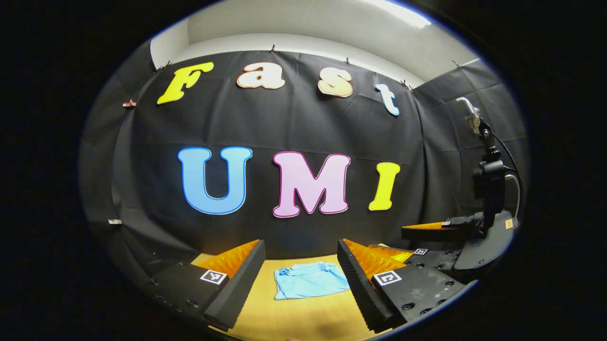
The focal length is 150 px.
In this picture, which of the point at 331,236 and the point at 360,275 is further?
the point at 331,236

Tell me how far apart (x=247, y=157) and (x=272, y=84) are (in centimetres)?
46.6

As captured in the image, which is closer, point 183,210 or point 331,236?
point 183,210

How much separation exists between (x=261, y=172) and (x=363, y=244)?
731 millimetres

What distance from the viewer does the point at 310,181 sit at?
2.116 feet

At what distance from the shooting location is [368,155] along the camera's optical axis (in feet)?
2.406

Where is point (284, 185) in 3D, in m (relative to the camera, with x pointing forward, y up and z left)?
(0.623, -0.058, 0.073)

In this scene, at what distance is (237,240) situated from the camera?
598 millimetres

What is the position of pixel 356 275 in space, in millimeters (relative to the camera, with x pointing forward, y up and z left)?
(73, -76, -36)

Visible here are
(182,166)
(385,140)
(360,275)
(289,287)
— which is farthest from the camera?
(385,140)

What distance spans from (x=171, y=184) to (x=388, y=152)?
44.82 inches

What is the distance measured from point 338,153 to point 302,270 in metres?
0.657

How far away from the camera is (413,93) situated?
0.963m

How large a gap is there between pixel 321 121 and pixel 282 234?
62.9 centimetres

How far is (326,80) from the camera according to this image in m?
0.750

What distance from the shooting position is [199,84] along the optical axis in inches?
21.06

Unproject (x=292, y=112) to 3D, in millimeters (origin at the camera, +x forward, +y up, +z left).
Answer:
(651, 323, 46)

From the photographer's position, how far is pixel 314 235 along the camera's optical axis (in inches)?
26.49

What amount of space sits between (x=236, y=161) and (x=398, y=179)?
864 millimetres

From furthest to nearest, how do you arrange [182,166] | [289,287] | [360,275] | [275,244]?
[275,244]
[182,166]
[289,287]
[360,275]

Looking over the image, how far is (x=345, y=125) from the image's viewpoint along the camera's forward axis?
71.4 cm

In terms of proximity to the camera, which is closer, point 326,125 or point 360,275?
point 360,275

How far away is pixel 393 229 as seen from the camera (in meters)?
0.777
